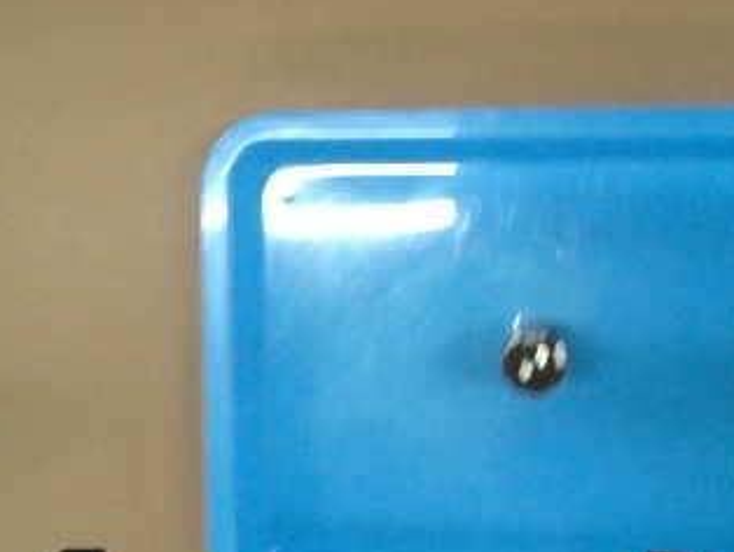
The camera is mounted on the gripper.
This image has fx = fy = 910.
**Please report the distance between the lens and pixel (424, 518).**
Around 477 millimetres

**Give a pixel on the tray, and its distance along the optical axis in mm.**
(309, 487), 486 millimetres

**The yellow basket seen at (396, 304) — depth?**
Can't see any yellow basket

